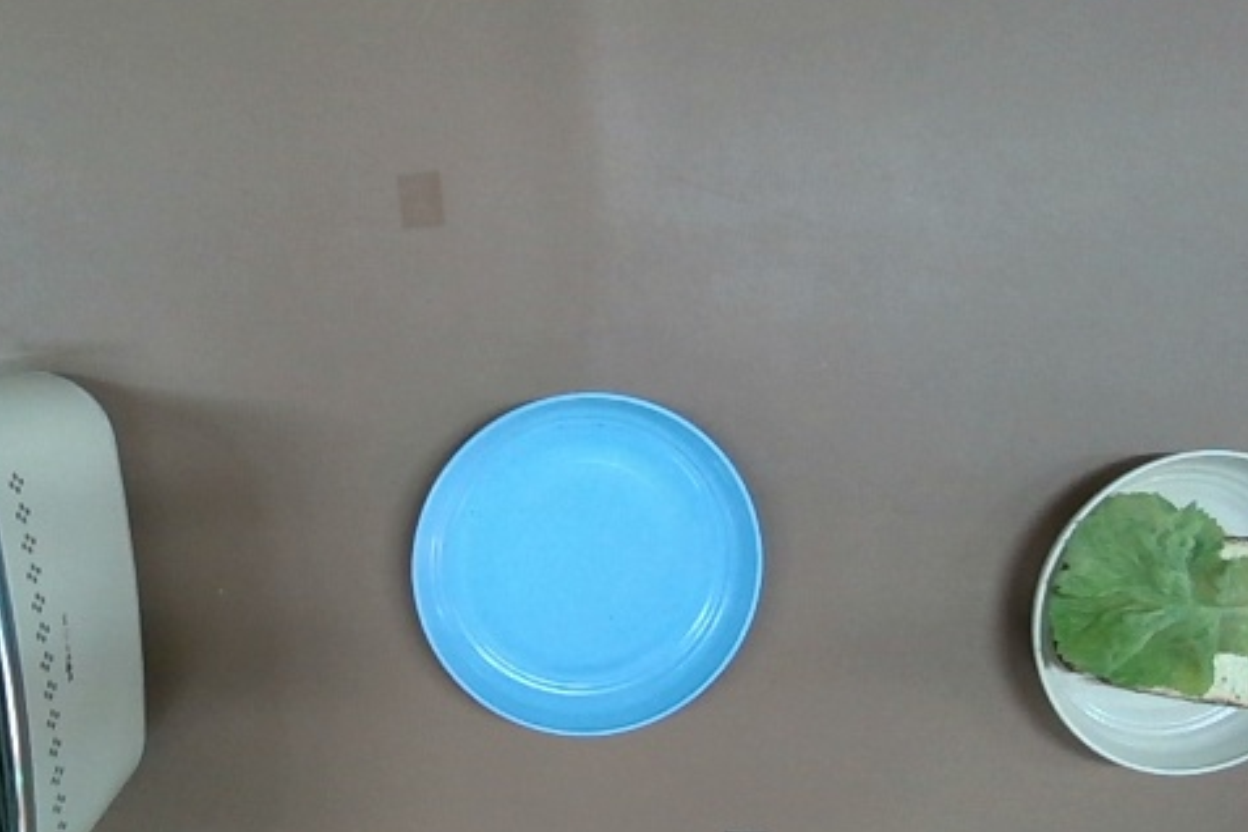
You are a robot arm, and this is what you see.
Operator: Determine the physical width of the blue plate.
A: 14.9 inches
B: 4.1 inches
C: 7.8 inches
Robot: C: 7.8 inches
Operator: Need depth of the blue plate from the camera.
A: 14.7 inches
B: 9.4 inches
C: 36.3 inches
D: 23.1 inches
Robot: D: 23.1 inches
